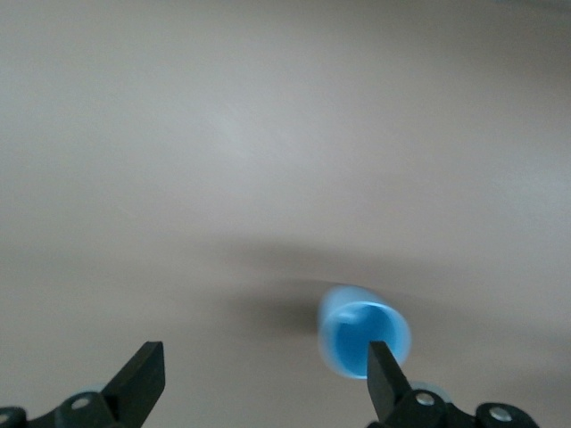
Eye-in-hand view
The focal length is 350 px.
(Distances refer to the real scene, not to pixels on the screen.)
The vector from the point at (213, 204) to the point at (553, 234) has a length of 13.9in.
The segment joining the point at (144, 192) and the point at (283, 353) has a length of 8.7in.
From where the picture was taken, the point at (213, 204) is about 13.7in away.
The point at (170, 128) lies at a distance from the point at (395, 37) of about 9.4in.
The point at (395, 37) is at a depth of 13.2in.
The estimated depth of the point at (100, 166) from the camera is 13.4in.
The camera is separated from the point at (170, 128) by 13.3in.
